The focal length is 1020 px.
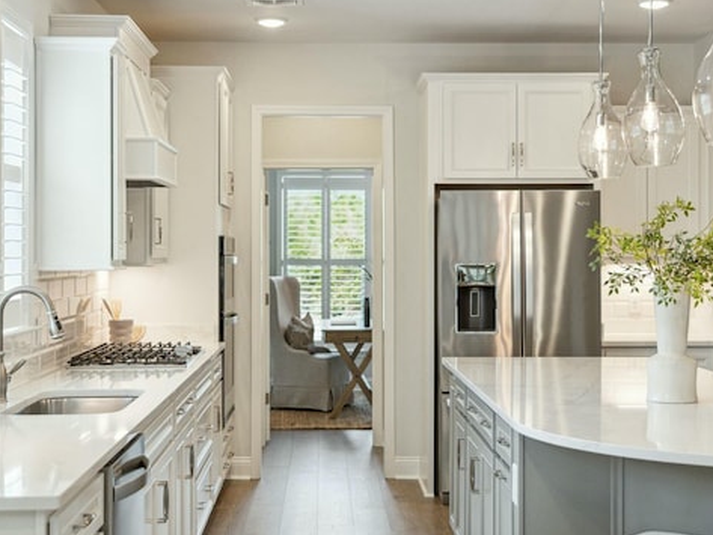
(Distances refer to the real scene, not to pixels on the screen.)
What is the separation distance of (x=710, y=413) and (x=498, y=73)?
3.41 meters

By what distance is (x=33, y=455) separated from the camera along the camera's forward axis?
262cm

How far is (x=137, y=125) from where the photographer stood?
4.62 metres

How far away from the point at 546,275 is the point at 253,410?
201cm

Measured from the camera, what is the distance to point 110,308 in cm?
552

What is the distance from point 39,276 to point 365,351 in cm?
510

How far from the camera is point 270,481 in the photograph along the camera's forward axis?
634 cm

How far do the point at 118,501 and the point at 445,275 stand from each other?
3185mm

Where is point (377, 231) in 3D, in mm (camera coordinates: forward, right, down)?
(7217, 149, -255)

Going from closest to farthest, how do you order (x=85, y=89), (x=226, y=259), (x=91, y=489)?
(x=91, y=489)
(x=85, y=89)
(x=226, y=259)

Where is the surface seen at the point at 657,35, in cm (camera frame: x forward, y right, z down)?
(627, 185, -143)

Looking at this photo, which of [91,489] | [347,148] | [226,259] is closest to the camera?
[91,489]

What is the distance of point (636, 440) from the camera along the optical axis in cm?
284

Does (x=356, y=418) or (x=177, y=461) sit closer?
(x=177, y=461)

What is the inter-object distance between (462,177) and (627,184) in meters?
1.06

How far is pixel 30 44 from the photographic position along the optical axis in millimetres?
4181

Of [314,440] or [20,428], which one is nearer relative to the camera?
[20,428]

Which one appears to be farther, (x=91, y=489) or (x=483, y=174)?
(x=483, y=174)

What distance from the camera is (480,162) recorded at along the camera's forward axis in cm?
594

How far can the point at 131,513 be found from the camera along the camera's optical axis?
3.08m

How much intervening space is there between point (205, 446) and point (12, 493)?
2715 millimetres

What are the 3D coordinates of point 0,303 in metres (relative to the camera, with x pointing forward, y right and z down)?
(3.48, -1.21, 0.12)

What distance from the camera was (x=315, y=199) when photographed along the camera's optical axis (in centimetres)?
1038
